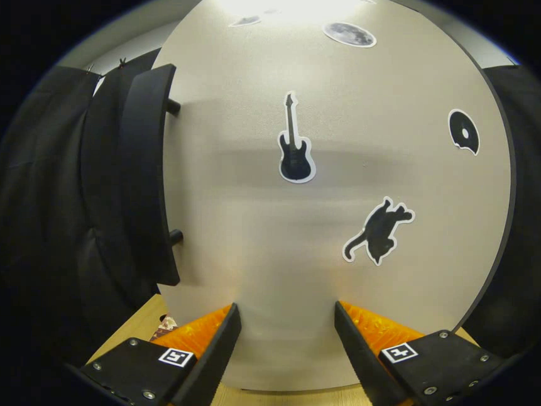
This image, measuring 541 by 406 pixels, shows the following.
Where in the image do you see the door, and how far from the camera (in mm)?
(320,249), 126 mm

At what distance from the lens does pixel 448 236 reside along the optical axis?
11.7 centimetres

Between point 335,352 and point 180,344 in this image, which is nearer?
point 180,344

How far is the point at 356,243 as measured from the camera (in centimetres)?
12.4

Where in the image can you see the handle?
(147, 179)

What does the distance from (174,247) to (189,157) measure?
0.250ft

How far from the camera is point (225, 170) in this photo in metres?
0.124

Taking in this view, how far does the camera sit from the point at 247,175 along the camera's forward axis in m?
0.123

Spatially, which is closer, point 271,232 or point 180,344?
point 180,344

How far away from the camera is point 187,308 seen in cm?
14.4

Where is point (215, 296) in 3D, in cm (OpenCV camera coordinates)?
(-4.5, 8.4, 13.9)

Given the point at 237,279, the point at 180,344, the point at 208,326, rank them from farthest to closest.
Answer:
the point at 237,279, the point at 208,326, the point at 180,344

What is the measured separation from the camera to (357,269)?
0.126m

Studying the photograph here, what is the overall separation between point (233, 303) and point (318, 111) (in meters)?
0.170

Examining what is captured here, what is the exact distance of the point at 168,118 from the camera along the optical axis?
0.122 m

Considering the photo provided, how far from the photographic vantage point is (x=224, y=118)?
0.119 m

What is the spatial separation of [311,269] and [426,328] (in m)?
0.182

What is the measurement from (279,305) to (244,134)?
0.463 feet

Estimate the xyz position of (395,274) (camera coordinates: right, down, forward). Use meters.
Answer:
(0.098, 0.063, 0.124)
